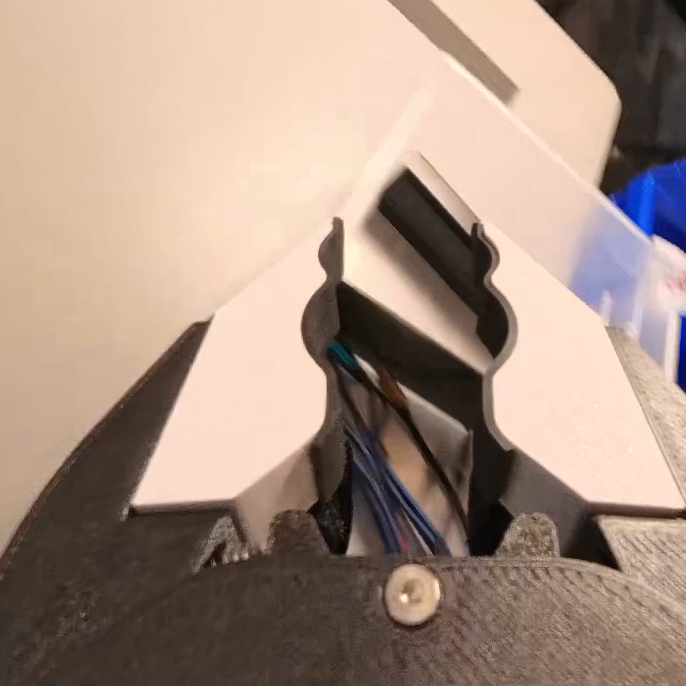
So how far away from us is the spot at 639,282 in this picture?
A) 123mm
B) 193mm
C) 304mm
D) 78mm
C) 304mm
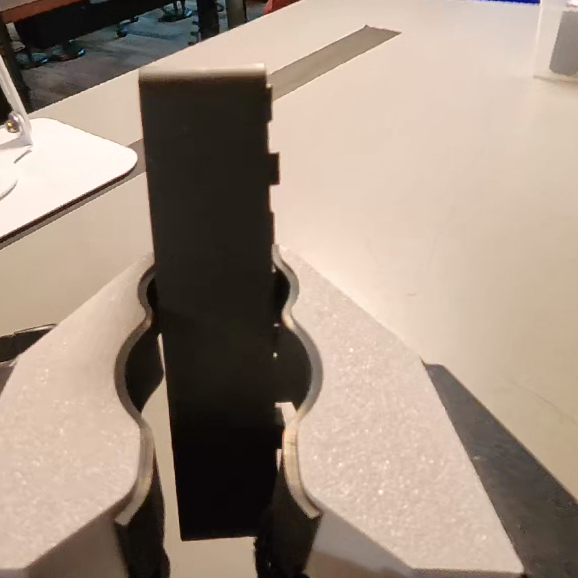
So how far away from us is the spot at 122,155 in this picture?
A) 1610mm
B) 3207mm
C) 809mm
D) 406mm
D) 406mm
